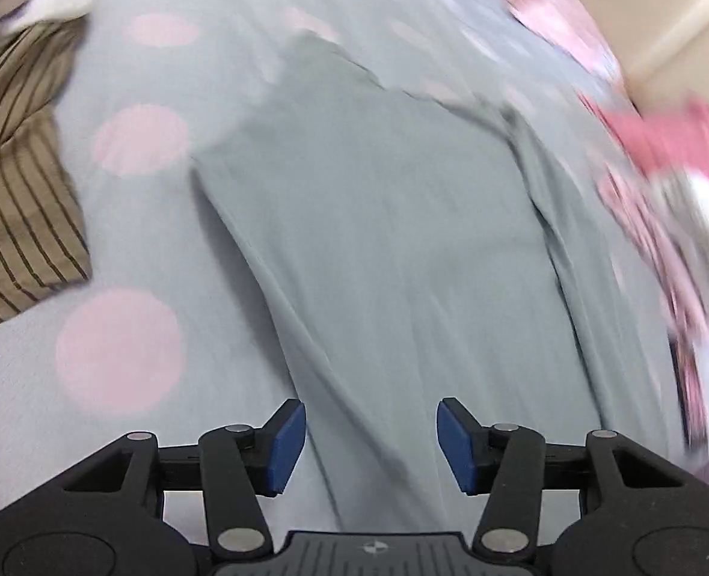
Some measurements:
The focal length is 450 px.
The depth offset of the spot at (x=373, y=50) relative to the spot at (x=349, y=323) is 7.8 inches.
The pale bedsheet at (x=144, y=238) sits 9.8 inches from the camera.
The z-distance from the camera to the spot at (x=62, y=218) is 8.5 inches.
A straight line from the pale bedsheet at (x=144, y=238) to the spot at (x=272, y=476) would be 7.9 inches long.
The vector from the spot at (x=322, y=44) to the spot at (x=62, y=218) has a length of 13.3 inches.
Seen from the camera, the spot at (x=322, y=44) lies at a depth of 17.1 inches.
The z-distance from the camera to the spot at (x=272, y=476) is 3.7 inches.
